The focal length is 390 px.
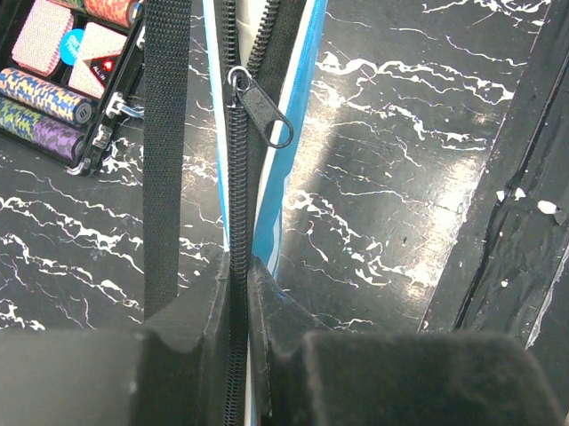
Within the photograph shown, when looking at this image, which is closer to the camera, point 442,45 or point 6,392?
point 6,392

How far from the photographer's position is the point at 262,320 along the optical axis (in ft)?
0.28

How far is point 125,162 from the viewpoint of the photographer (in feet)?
1.62

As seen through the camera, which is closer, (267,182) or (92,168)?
(267,182)

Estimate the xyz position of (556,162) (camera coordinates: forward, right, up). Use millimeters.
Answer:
(434, 284, 53)

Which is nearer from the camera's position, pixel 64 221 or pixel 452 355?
pixel 452 355

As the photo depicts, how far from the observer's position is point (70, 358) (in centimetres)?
3.1

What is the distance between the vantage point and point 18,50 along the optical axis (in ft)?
1.64

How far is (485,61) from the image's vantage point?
449mm

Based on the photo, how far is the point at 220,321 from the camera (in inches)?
3.26

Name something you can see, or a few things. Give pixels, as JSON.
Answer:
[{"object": "flat woven strap", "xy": [165, 151]}]

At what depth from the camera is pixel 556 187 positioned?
0.43 metres

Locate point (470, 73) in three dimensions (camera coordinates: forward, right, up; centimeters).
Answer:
(45.0, 20.5, 15.5)

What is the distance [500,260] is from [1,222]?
641mm

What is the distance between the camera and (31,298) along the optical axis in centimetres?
49.4

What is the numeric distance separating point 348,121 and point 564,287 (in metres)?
0.28

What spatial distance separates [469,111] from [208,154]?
303 mm

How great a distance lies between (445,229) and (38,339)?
0.45m
